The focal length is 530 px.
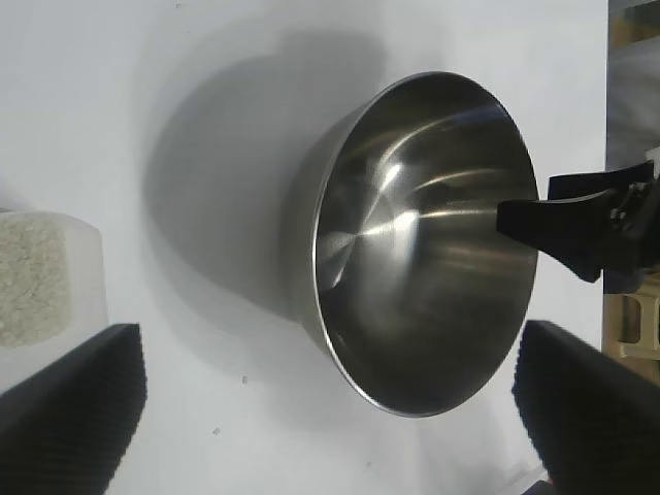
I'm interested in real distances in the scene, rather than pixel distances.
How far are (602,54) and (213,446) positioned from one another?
0.630 meters

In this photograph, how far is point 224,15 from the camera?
1.139 feet

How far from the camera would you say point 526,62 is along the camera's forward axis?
1.847ft

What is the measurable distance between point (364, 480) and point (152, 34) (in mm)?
380

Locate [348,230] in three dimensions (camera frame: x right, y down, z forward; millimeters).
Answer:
(9, -3, 405)

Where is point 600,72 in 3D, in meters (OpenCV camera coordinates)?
(0.328, -0.201, 0.667)

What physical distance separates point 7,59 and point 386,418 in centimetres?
38.2

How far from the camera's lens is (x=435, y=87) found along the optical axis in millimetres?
332

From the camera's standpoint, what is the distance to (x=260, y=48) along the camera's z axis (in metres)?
0.366

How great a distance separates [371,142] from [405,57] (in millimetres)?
123

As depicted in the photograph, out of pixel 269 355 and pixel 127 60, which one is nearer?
pixel 127 60

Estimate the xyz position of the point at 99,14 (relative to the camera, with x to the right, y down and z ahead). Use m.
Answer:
(-0.133, -0.123, 0.301)

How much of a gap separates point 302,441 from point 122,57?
11.81 inches

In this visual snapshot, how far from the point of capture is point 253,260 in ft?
1.232

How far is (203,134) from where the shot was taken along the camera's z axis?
34.5cm

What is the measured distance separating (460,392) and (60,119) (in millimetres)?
292

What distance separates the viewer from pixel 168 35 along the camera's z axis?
32.6 centimetres

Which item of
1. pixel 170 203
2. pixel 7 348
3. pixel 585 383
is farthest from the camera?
pixel 170 203

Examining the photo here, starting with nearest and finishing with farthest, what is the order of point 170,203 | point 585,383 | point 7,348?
point 585,383, point 7,348, point 170,203

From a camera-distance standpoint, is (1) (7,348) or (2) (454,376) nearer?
(1) (7,348)

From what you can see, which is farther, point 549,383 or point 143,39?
point 143,39

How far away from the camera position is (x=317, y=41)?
395 millimetres

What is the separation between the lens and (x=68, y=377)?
93mm
